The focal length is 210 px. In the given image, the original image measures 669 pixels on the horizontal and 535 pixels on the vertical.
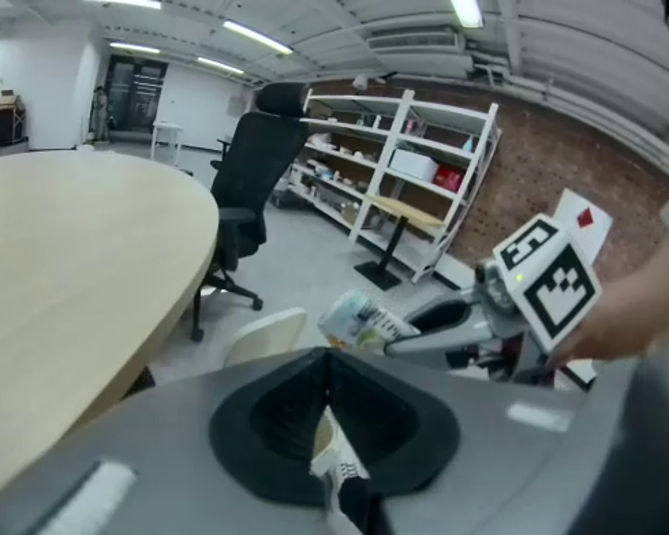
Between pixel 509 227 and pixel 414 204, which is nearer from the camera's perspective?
pixel 509 227

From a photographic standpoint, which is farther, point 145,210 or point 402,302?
point 402,302

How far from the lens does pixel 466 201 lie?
202.8 cm

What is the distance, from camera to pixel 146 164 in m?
0.39

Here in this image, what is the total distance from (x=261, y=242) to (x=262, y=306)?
0.42m

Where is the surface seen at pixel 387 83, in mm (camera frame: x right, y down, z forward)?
(844, -2746, 2388)

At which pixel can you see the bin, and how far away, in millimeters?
(265, 336), 322 millimeters

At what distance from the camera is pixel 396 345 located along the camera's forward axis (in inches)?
7.13

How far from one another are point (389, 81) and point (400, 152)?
156.1 centimetres

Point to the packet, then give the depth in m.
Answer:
[352, 315], 0.205 m

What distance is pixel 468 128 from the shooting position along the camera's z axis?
176.1 cm

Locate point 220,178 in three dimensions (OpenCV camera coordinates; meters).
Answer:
(-0.573, -0.445, 0.889)

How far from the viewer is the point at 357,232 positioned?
2.51m

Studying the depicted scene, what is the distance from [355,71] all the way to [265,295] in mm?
3968

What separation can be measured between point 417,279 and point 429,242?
26.10 inches

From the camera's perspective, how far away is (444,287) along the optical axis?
2335 mm

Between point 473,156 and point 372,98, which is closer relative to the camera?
point 473,156

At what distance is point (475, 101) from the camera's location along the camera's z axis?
1.74m

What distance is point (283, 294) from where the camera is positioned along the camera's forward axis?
1278mm
